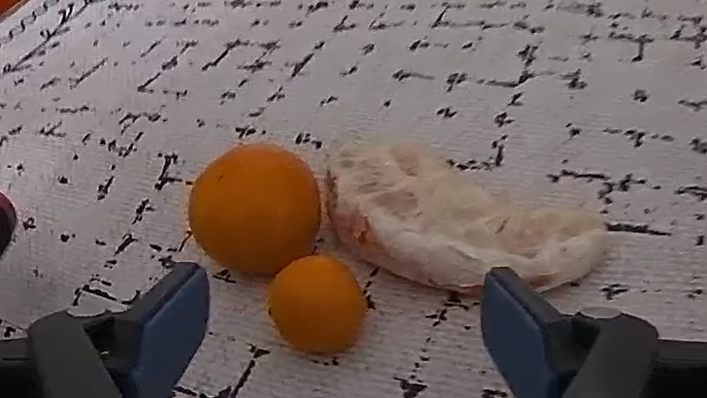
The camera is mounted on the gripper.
- The yellowish fruit at (319,307) width in metres? Reply in plain English.
- About 0.024m across.
- Depth reading at the yellowish fruit at (319,307) in metres? Reply in plain English.
- Looks like 0.173m.
